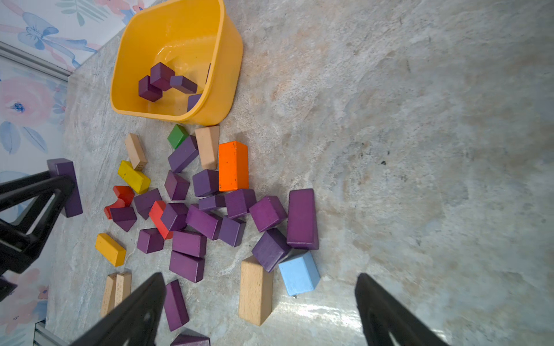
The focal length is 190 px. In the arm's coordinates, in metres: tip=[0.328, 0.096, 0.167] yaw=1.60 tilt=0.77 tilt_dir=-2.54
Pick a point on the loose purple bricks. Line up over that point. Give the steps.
Loose purple bricks: pixel (203, 222)
Spot straight below the gripper: (326, 239)
Gap right in the picture: about -0.180 m
Gap up in the picture: about 0.012 m
Picture right, in the arm's axes = (cos(yaw), sin(yaw)) = (cos(1.60), sin(1.60)) = (-0.029, 1.000)
Picture up, in the arm's axes = (-sin(yaw), cos(yaw)) = (-1.000, -0.029)
Move = gap right * picture right + gap up * picture up = -0.180 * (-0.029, 1.000) + 0.012 * (-1.000, -0.029) = (-0.007, -0.180) m
Goal = tip + move = (0.328, 0.096) + (-0.007, -0.180) = (0.321, -0.084) m
Distance to move = sqrt((-0.007)^2 + (-0.180)^2) = 0.180 m
Lined up already (within 0.02 m)? 0.180 >= 0.02, so no
